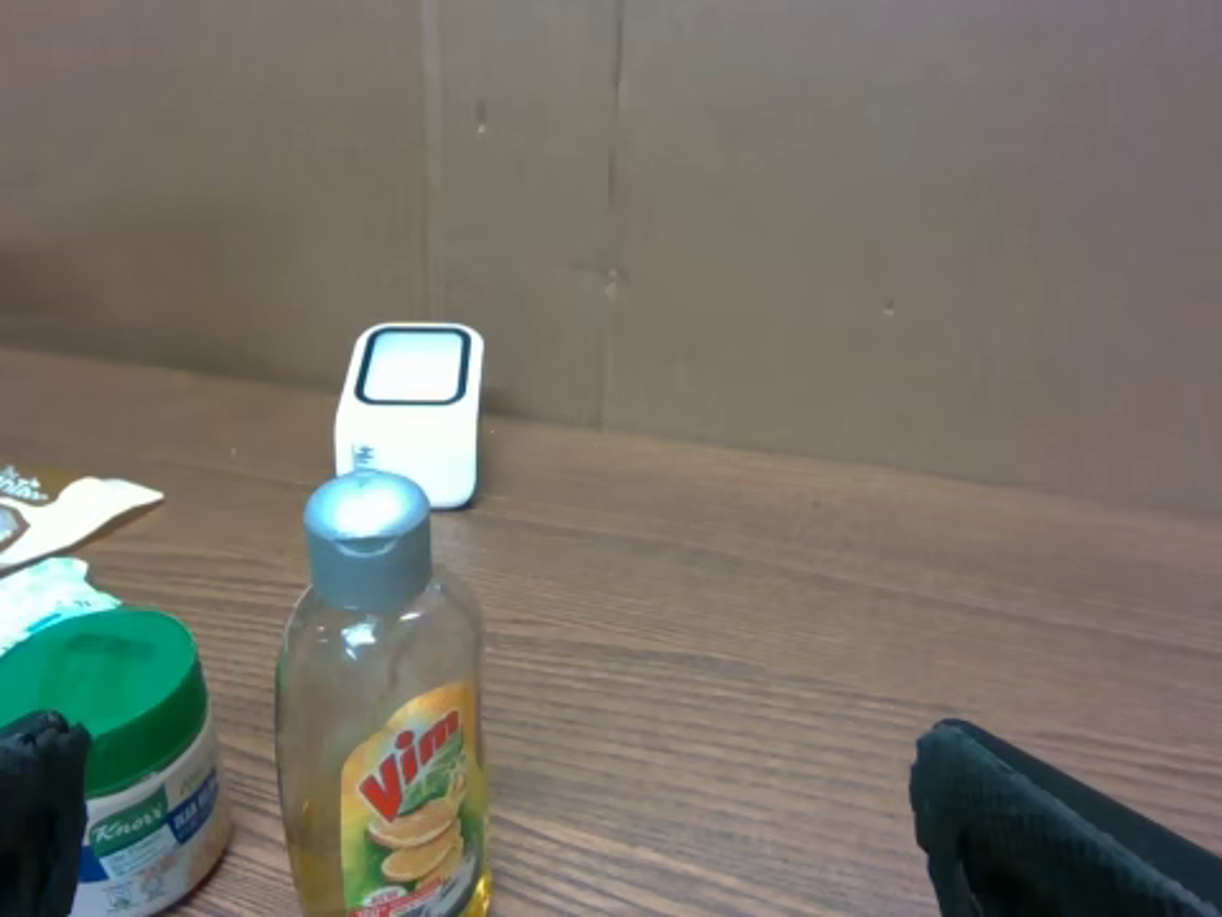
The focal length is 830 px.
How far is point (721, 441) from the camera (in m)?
0.630
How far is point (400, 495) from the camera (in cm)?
20.3
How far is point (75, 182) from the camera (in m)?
0.750
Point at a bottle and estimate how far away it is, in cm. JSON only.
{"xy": [385, 701], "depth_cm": 20.8}
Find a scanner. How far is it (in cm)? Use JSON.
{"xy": [413, 406], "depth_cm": 52.4}
